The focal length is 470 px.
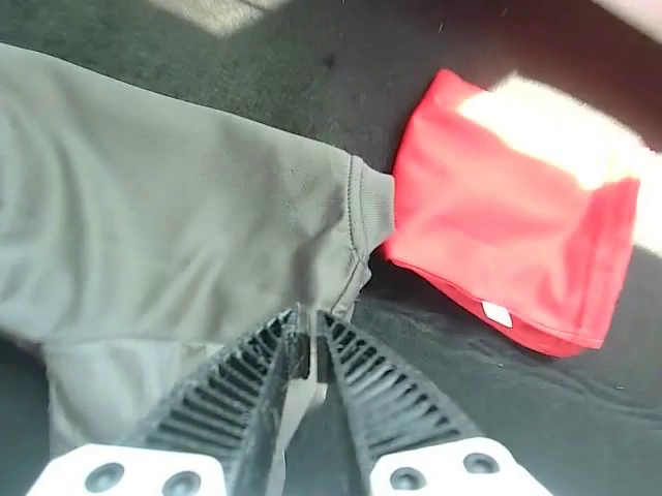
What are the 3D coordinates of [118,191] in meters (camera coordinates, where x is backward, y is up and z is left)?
(-0.188, 0.020, 0.083)

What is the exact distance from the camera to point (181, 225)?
192 mm

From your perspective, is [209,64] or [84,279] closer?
[84,279]

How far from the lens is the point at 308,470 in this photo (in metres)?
0.26

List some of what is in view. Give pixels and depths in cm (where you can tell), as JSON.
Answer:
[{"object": "red shirt", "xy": [508, 238], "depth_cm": 31.2}, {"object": "grey sleeve", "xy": [357, 223]}]

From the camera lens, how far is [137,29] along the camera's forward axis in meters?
0.29

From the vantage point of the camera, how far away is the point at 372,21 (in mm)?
339

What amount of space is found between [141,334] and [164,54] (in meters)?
0.19

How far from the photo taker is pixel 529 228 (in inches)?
12.64

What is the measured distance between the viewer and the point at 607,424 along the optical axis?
314 millimetres

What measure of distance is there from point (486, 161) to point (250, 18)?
0.19m

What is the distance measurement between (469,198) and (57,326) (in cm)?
24.2

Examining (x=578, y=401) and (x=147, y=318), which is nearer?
(x=147, y=318)

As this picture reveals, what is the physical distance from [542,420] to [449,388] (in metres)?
0.07

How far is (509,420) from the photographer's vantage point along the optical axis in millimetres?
298

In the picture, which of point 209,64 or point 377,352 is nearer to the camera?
point 377,352

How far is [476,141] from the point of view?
1.058 ft

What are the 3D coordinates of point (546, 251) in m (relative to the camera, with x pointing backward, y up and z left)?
(-0.323, -0.007, -0.152)
